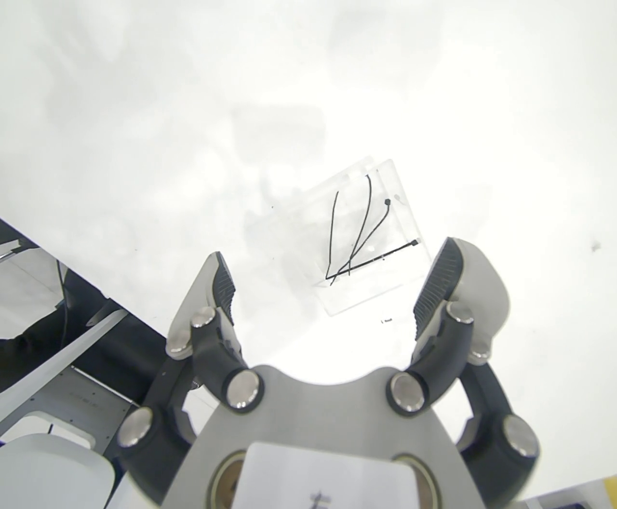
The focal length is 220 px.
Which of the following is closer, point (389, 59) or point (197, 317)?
point (197, 317)

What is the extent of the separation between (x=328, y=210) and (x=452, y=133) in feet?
0.369

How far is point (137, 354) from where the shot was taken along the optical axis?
1.874ft

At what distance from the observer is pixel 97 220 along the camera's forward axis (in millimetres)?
186

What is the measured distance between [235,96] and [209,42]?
3.2cm

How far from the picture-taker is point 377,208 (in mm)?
186

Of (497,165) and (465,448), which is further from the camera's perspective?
(497,165)

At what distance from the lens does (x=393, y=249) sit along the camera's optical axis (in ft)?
0.658

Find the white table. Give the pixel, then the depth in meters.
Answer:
[145, 120], 0.158 meters

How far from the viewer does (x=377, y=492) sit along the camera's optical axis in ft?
0.135

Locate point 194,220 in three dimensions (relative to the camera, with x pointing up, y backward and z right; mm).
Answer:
(16, -187, -116)

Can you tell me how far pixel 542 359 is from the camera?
0.258 m

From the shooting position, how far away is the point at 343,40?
14.2 centimetres

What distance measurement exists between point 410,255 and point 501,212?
85 millimetres

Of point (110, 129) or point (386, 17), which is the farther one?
point (110, 129)

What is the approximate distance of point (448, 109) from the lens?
0.519 ft

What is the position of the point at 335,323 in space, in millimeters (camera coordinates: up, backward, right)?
(-93, -233, 9)

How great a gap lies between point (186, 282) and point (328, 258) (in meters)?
0.142

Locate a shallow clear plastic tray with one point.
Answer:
(366, 296)
